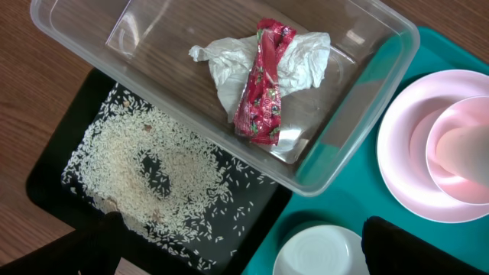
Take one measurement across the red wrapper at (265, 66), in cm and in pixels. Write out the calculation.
True size ~ 13.2 cm
Edge pixels: (253, 141), (273, 20)
Size in the image = sqrt((273 - 253)**2 + (141 - 20)**2) = 123 px
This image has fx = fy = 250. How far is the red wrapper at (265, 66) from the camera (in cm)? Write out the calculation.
Depth = focal length * true size / size in the image = 250 * 13.2 / 123 = 26.8 cm
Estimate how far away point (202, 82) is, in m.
0.319
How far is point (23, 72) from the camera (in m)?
0.317
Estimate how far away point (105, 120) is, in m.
0.314
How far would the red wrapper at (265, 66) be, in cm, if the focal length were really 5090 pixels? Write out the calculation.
Depth = focal length * true size / size in the image = 5090 * 13.2 / 123 = 546.2 cm
